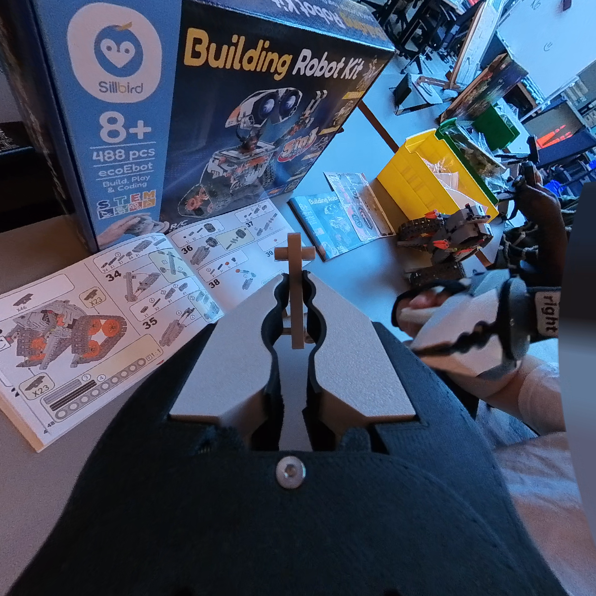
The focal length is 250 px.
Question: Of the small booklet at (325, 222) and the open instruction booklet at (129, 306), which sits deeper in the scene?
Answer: The small booklet

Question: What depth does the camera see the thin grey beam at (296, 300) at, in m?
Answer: 0.149 m

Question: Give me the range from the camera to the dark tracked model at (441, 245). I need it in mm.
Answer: 424 mm

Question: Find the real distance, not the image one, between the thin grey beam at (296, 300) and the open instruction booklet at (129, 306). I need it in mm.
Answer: 192 mm

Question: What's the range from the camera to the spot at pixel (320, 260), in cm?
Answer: 41.9 cm

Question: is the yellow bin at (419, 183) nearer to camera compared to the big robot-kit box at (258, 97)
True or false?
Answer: False

